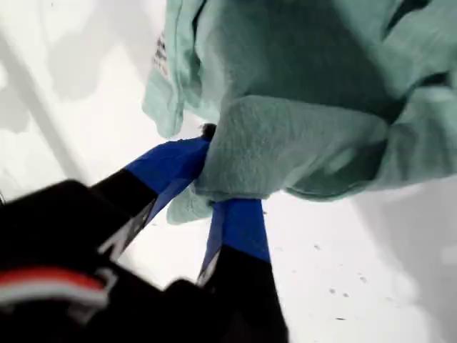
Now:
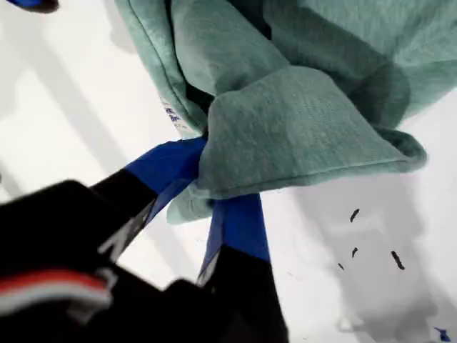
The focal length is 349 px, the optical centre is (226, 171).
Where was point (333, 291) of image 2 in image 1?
[426, 333]
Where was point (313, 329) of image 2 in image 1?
out of view
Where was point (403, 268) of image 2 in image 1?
out of view
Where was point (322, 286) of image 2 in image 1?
[414, 325]
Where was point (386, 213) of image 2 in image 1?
out of view
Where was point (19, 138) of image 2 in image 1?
[88, 134]
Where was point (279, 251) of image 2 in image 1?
[368, 281]
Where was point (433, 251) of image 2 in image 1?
out of view
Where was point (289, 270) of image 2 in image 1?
[376, 303]
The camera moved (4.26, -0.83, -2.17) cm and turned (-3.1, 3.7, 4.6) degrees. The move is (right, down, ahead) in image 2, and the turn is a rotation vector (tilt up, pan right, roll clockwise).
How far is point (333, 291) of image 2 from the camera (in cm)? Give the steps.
Match in image 1: (426, 333)
Lens distortion: small
With the camera's turn undone = (426, 333) rotated by (3.1, -3.7, -4.6) degrees = (404, 291)
Shift in x = 404 - 333 = 71 px
Pixels from centre = 404 - 226 = 178 px
Depth = (focal length * move right - pixels from centre * move ahead) / shift = (349 * 4.26 - 178 * (-2.17)) / 71 = (1486.74 - (-386.26)) / 71 = 1873 / 71 = 26.4 cm
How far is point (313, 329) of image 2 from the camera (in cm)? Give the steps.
Match in image 1: out of view, so can't triangulate
Estimated depth ~ 30.7 cm
